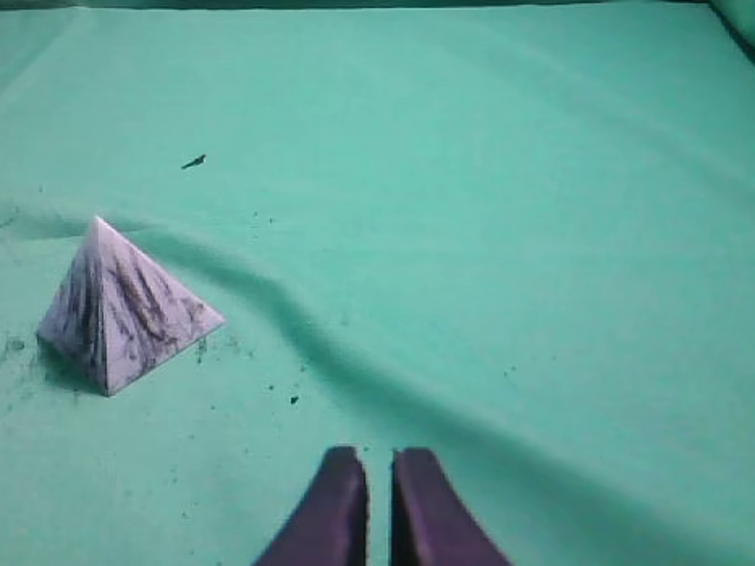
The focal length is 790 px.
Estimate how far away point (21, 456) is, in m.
0.297
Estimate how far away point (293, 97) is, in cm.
53.7
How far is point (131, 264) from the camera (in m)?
0.330
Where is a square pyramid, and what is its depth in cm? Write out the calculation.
Position in the image: (123, 308)
Edges: (74, 371), (161, 267)
Size in pixels = √((161 - 74)² + (371 - 267)²) = 136 px
Actual size ≈ 5.6 cm
Depth = focal length × actual size / size in pixels = 790 × 5.6 / 136 = 32.5 cm
